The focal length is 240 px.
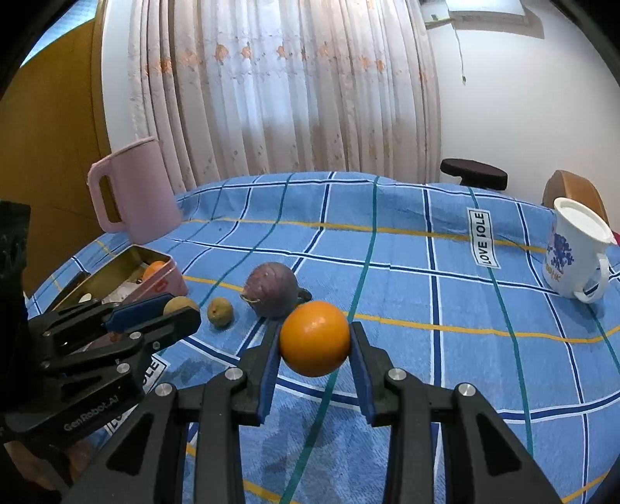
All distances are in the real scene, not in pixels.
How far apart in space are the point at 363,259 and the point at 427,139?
2185mm

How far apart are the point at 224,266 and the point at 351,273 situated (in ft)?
0.527

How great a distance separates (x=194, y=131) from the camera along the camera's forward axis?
854 millimetres

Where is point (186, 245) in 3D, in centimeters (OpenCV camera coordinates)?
(-21.5, -3.7, 36.3)

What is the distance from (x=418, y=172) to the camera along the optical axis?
1.895 metres

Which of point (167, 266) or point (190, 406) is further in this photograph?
point (167, 266)

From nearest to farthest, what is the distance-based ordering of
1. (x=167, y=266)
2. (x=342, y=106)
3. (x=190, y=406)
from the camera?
(x=190, y=406) < (x=167, y=266) < (x=342, y=106)

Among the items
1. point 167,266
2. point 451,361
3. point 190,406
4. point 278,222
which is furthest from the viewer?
point 278,222

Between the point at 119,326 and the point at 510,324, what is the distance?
1.035 feet

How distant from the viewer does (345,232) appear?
33.0 centimetres

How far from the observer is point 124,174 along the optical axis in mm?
338

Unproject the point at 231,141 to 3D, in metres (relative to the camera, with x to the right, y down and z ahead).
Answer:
(-0.384, -0.594, 0.968)

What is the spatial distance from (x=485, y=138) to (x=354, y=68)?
144.8 centimetres

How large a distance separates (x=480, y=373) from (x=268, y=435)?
0.156 metres

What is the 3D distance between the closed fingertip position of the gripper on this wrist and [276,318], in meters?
0.087

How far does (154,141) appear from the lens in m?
0.362

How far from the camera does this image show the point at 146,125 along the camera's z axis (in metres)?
0.684

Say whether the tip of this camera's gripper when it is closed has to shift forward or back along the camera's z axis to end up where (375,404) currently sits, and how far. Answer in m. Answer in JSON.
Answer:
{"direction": "back", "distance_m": 0.062}

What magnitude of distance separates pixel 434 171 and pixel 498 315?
232.0cm

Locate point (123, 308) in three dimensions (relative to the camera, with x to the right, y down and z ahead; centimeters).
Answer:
(-12.8, 2.8, 12.1)

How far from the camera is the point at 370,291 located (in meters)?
0.226

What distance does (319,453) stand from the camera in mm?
111

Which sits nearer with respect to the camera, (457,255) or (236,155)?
(457,255)

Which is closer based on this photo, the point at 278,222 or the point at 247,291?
the point at 247,291

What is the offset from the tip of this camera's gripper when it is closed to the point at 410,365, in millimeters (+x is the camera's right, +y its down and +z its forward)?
(71, 36, 25)

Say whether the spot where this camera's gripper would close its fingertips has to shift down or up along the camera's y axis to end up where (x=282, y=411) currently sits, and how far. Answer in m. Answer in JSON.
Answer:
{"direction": "down", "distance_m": 0.061}

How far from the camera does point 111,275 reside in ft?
0.885
